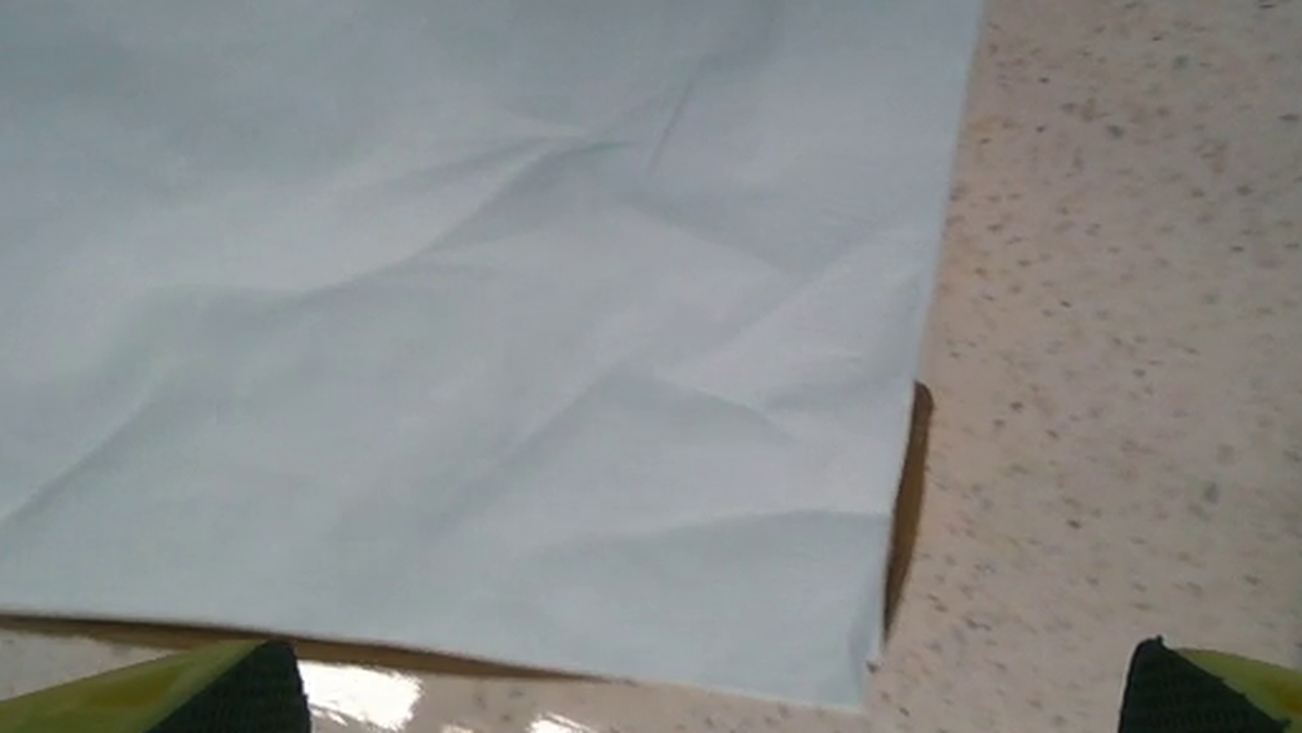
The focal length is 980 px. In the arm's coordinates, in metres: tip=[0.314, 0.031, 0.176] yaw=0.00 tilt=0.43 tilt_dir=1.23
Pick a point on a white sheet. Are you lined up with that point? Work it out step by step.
White sheet: pixel (449, 187)
Where the gripper would land: (638, 470)
Offset right in the picture ≈ -0.036 m
Offset up in the picture ≈ 0.056 m
Picture right, in the arm's axes = (cos(yaw), sin(yaw)) = (cos(0.00), sin(0.00)) = (1.000, 0.000)
Picture up, in the arm's axes = (-sin(yaw), cos(yaw)) = (0.000, 1.000)
Move = offset right · picture right + offset up · picture up = -0.036 · (1.000, 0.000) + 0.056 · (0.000, 1.000) = (-0.036, 0.056) m
New position = tip + move = (0.314, 0.031) + (-0.036, 0.056) = (0.278, 0.087) m
Distance to move = √((-0.036)² + 0.056²) = 0.067 m
Lined up (within 0.02 m)? 0.067 ≥ 0.02, so no
